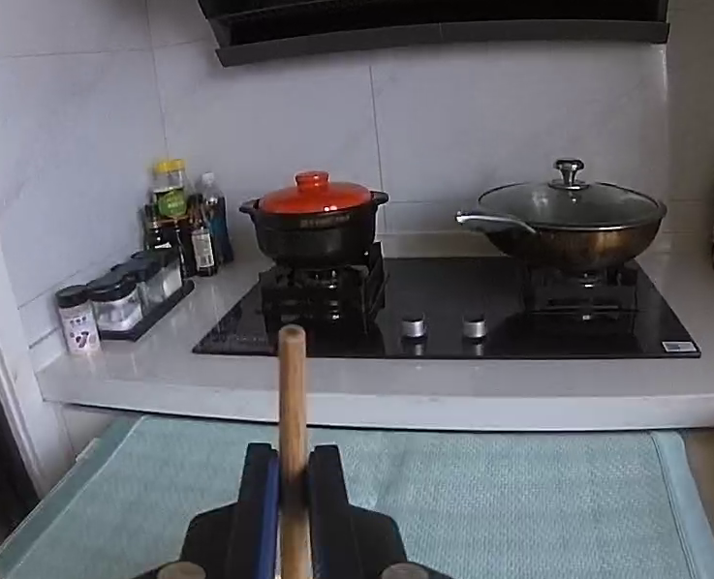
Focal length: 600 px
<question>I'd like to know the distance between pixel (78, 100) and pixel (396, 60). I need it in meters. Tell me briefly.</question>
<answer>The distance from pixel (78, 100) to pixel (396, 60) is 0.628 meters.</answer>
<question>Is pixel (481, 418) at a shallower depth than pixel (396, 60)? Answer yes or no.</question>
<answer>Yes</answer>
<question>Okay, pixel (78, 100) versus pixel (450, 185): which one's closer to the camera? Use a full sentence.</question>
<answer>Of pixel (78, 100) and pixel (450, 185), nearest the camera position is pixel (78, 100).</answer>
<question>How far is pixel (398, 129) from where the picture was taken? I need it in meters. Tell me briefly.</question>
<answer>The camera is separated from pixel (398, 129) by 1.202 meters.</answer>
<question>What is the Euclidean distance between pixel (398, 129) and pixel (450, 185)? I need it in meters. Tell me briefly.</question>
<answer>The distance separating pixel (398, 129) and pixel (450, 185) is roughly 0.158 meters.</answer>
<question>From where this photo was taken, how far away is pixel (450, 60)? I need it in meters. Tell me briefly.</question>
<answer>The depth at pixel (450, 60) is 1.131 meters.</answer>
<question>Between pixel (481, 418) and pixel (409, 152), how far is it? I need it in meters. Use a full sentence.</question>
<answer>Measured point to point, pixel (409, 152) and pixel (481, 418) are 0.665 meters apart.</answer>
